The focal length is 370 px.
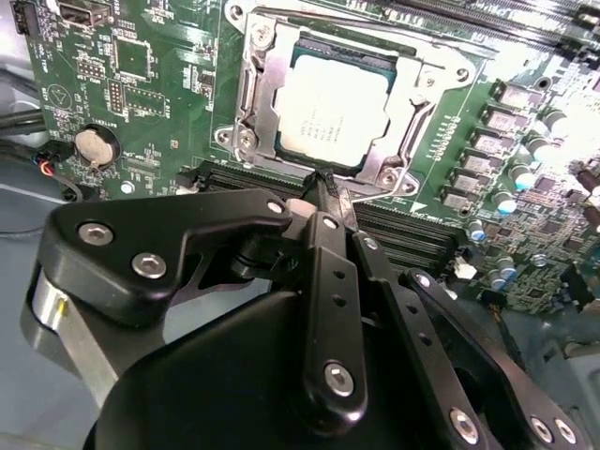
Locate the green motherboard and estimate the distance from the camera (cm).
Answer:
(142, 84), 17.4 cm

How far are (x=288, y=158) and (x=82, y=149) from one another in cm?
11.0

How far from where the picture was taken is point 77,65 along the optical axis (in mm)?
174

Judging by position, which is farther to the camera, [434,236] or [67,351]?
[434,236]

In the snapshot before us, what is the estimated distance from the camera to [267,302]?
0.087 metres

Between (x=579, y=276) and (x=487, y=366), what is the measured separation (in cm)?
13.5

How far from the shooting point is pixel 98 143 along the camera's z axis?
0.191 metres

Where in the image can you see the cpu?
(333, 112)

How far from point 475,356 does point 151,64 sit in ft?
0.564

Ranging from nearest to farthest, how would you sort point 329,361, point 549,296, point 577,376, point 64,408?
point 329,361, point 64,408, point 577,376, point 549,296

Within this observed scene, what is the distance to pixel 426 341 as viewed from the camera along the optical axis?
0.088 meters

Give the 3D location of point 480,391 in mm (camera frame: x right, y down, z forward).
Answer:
(47, 44, 95)

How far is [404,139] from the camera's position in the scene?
165 mm

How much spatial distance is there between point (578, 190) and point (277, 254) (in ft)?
0.499

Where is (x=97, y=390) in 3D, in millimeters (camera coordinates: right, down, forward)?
(-37, 31, 67)

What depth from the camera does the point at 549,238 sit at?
191mm

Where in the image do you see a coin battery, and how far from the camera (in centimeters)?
(95, 142), 19.0 centimeters

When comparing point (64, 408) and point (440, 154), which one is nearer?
point (64, 408)

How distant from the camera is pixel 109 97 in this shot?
181 millimetres

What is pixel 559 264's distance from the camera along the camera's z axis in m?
0.200
